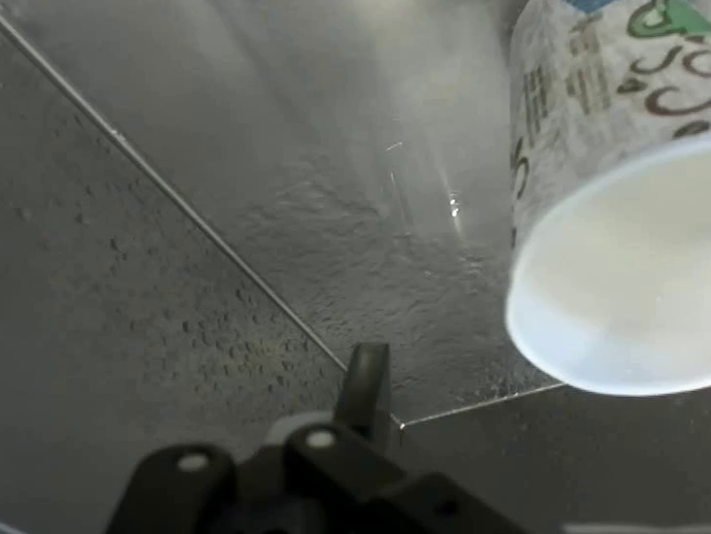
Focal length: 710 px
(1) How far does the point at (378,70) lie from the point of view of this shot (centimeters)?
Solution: 25.1
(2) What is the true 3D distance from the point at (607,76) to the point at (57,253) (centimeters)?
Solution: 17.2
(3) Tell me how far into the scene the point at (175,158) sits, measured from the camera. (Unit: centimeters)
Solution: 28.2
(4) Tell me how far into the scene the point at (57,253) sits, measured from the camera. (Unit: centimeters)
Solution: 23.5
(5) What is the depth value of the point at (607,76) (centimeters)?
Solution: 16.2
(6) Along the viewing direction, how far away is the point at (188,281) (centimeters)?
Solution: 28.7
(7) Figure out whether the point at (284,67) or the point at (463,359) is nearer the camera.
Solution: point at (284,67)
